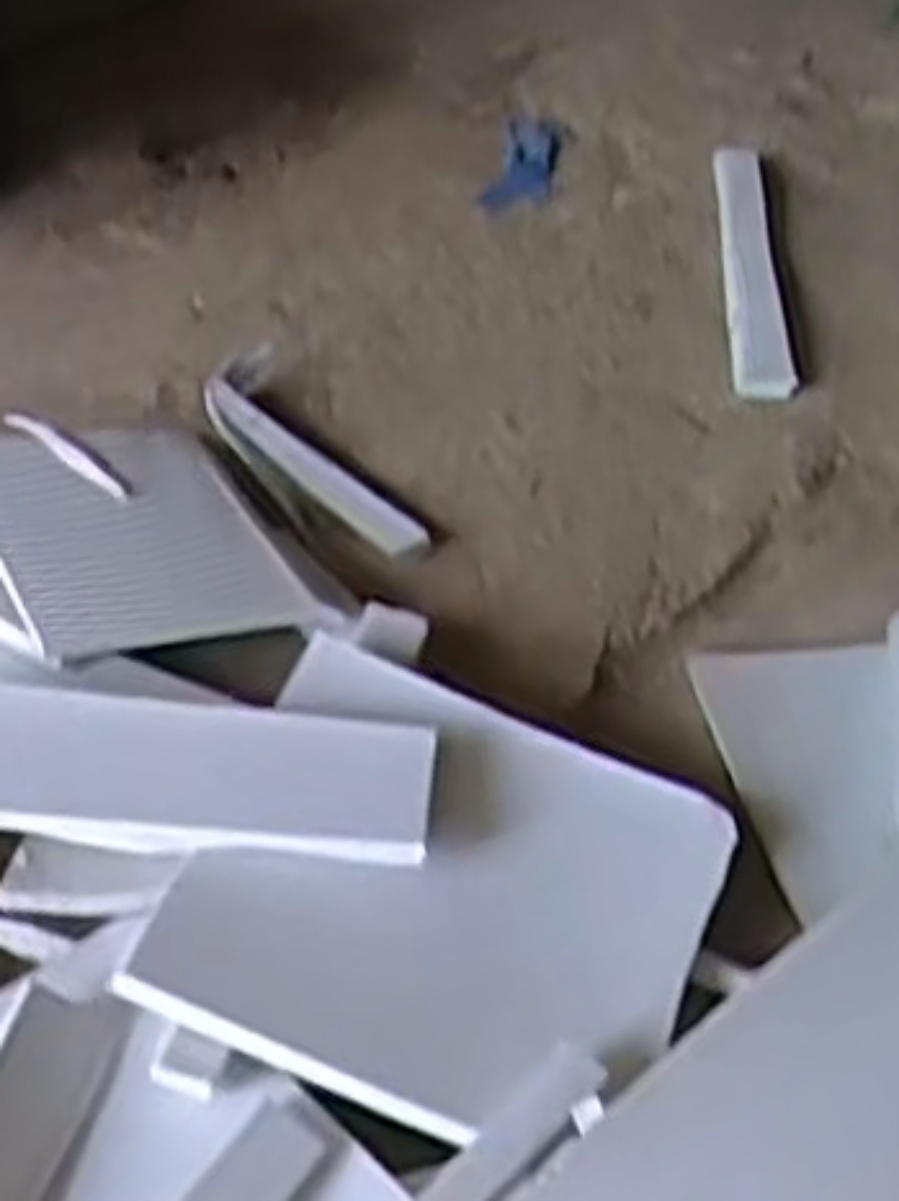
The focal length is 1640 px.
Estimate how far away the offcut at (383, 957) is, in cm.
70.6
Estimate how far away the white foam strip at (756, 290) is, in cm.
113.9
